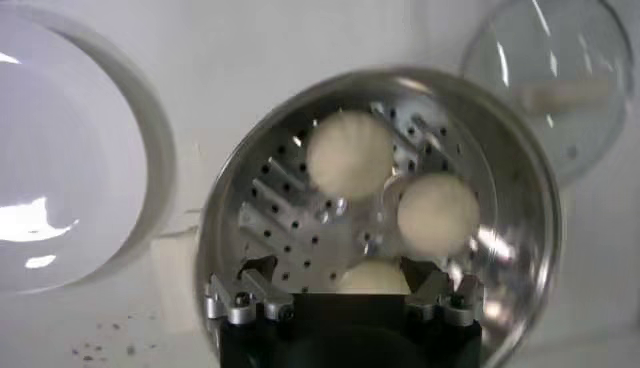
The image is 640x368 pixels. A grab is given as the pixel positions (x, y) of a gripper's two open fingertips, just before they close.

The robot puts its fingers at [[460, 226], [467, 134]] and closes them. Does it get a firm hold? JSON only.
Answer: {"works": false, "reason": "finger_hits_object"}

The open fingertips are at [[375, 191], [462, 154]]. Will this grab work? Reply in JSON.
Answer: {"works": false, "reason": "misses"}

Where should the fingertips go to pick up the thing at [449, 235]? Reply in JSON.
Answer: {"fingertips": [[409, 252], [459, 172]]}

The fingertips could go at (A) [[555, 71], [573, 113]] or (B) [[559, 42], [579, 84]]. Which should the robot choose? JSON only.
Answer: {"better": "A", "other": "finger_hits_object"}

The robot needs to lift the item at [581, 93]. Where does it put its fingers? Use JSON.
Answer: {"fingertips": [[552, 76], [558, 115]]}

